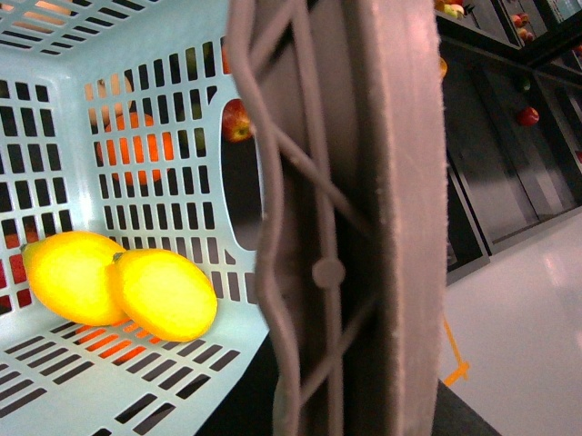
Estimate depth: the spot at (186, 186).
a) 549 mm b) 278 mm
b
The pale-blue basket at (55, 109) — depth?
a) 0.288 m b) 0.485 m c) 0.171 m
a
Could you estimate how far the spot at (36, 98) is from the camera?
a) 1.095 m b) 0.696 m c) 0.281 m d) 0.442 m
c
